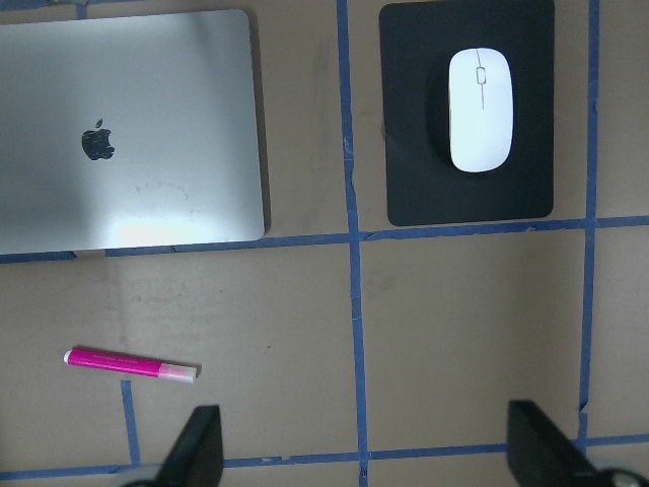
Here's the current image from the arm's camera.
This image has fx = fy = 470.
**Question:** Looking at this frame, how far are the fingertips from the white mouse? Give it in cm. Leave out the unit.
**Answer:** 34.7

